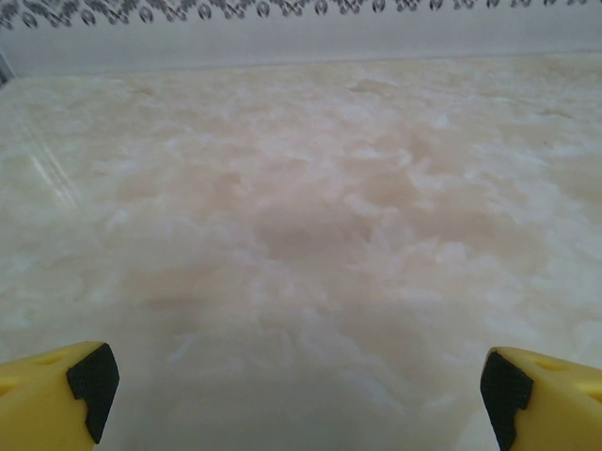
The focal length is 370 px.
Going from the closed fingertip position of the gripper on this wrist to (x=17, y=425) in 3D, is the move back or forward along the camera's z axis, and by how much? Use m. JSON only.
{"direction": "back", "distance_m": 0.030}

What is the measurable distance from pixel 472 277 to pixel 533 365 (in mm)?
128

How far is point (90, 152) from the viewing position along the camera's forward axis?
0.288m

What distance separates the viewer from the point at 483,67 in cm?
36.8

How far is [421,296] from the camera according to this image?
0.191 m

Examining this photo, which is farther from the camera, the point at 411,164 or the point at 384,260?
the point at 411,164

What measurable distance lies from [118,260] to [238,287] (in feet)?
0.244

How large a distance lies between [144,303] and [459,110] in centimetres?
28.7

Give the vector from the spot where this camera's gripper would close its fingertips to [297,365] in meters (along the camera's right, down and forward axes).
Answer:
(0.001, 0.028, 0.075)

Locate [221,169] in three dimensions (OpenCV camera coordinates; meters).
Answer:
(-0.053, -0.043, 0.268)

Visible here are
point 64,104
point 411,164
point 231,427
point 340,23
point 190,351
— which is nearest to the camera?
point 231,427

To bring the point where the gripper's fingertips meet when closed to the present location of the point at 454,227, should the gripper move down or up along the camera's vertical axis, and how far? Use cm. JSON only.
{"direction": "up", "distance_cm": 3.5}

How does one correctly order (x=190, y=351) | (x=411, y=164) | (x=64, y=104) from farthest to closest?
(x=64, y=104) → (x=411, y=164) → (x=190, y=351)

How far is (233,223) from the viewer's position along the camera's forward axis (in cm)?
23.1

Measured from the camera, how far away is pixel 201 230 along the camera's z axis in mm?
228

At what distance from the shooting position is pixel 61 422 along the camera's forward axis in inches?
2.96

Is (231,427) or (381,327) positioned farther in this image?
(381,327)

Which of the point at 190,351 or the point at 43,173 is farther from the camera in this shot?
the point at 43,173

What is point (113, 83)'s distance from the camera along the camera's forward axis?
0.367 metres

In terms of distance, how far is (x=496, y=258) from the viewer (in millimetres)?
206

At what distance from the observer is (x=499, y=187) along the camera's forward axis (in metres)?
0.246

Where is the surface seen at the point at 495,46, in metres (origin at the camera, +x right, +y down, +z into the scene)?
(0.224, -0.204, 0.410)

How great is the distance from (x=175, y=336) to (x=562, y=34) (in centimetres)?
49.8

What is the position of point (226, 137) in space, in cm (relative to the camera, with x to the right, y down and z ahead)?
(-5.5, -7.3, 29.6)

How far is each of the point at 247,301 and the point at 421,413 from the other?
0.096 m

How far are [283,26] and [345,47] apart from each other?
7.2 cm

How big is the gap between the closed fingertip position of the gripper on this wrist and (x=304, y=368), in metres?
0.080
